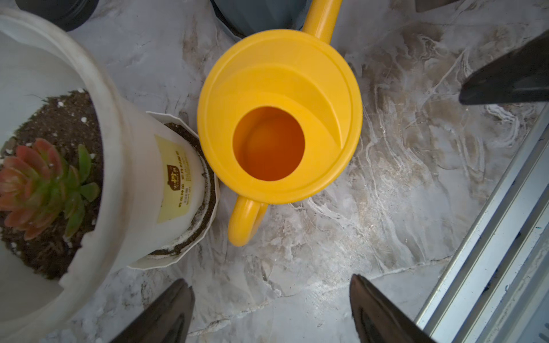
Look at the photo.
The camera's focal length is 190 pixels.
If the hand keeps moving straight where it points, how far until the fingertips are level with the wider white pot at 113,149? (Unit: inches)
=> Approx. 0.9 inches.
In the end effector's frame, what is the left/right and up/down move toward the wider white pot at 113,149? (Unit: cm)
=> 7.3 centimeters left, then 5.9 centimeters up.
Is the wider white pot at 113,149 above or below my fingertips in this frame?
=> Above.
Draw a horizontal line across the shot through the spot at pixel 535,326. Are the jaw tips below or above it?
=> Above.
